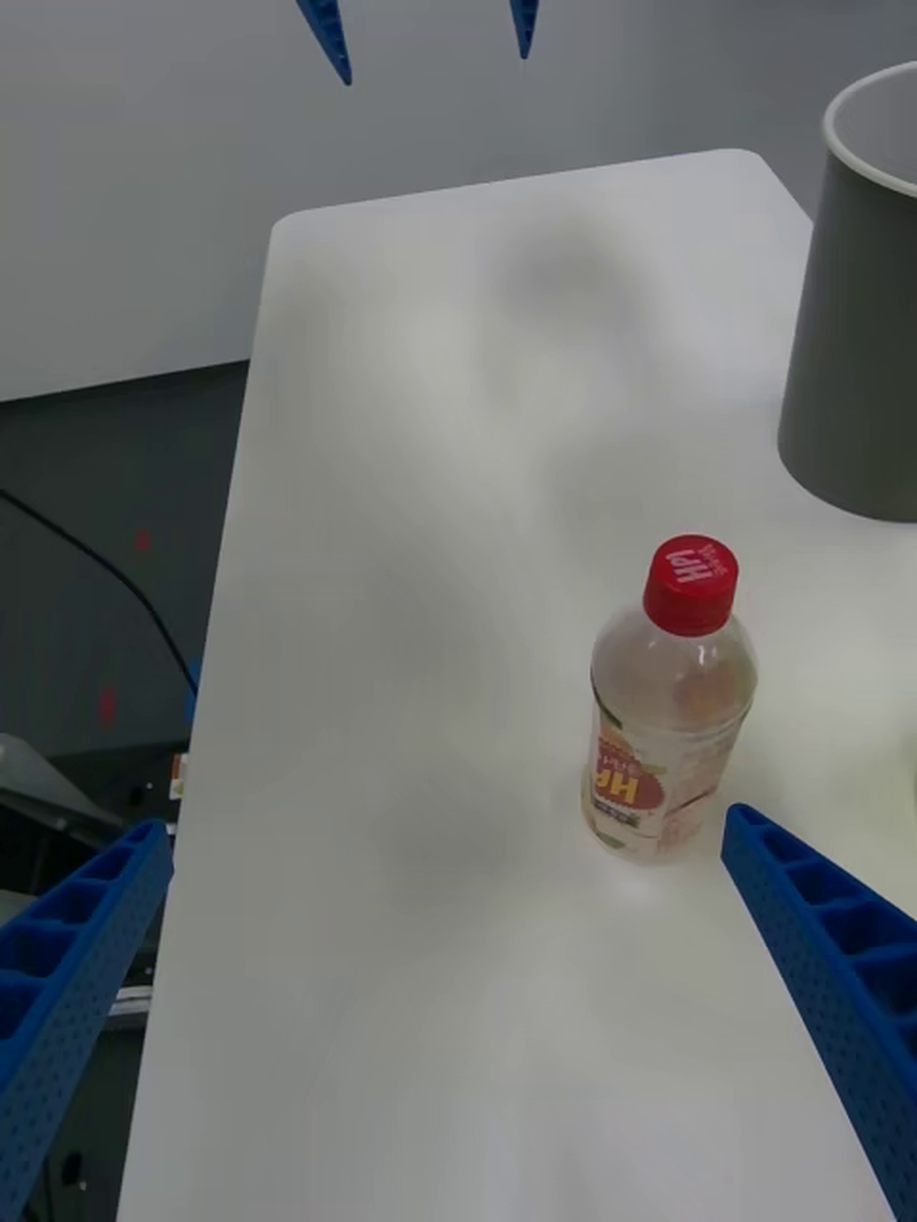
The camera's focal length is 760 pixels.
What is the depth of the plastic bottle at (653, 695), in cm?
29.8
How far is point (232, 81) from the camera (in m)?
1.519
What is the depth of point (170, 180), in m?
1.659
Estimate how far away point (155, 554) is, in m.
1.758
